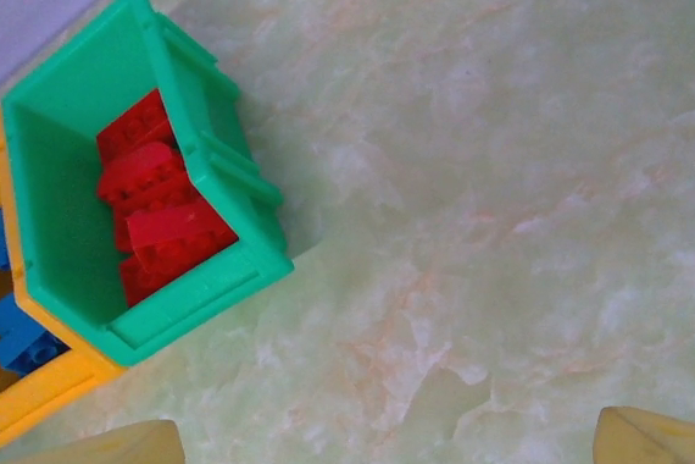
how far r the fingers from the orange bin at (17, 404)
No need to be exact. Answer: 297 mm
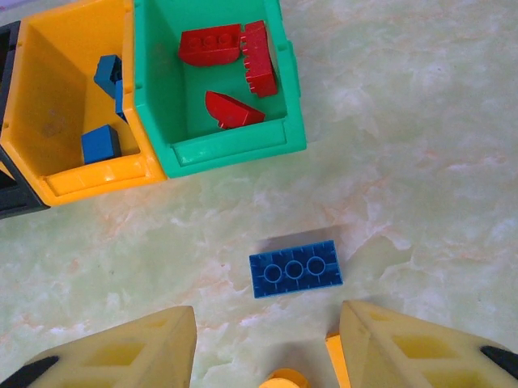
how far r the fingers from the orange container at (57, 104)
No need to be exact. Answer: 325 mm
